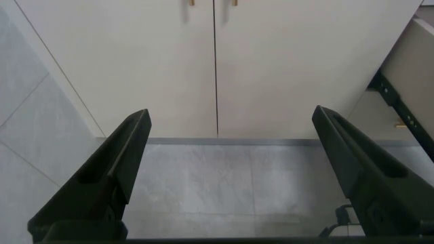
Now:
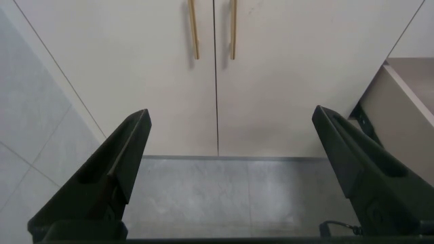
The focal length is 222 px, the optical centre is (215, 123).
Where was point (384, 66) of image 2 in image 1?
[412, 20]
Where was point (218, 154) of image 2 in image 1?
[217, 137]
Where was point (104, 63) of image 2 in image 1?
[81, 15]
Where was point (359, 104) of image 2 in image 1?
[379, 73]
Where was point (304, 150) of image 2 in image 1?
[314, 130]
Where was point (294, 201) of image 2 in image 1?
[302, 188]
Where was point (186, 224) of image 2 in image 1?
[182, 214]
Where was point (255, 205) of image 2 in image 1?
[259, 193]
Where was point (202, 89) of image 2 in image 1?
[198, 51]
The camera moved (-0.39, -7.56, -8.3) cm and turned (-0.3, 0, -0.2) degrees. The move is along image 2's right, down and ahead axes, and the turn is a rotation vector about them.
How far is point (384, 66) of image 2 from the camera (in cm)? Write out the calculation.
Same point in image 1: (412, 20)
Lens distortion: small
With the camera's turn undone = (412, 20) rotated by (0.3, 0, 0.2) degrees = (413, 19)
Parallax in y = 19 - 66 = -47 px
Pixels from centre = 19 - 123 = -104 px
Depth = (focal length * move down - pixels from centre * move ahead) / parallax = (222 * (-7.56) - (-104) * (-8.3)) / (-47) = (-1678.32 - 863.2) / (-47) = -2541.52 / (-47) = 54.1 cm
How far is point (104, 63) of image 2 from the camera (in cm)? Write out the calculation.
Same point in image 1: (81, 15)
Lens distortion: small
With the camera's turn undone = (81, 15) rotated by (0.3, 0, 0.2) degrees = (81, 13)
Parallax in y = 13 - 63 = -50 px
Pixels from centre = 13 - 123 = -110 px
Depth = (focal length * move down - pixels from centre * move ahead) / parallax = (222 * (-7.56) - (-110) * (-8.3)) / (-50) = (-1678.32 - 913) / (-50) = -2591.32 / (-50) = 51.8 cm
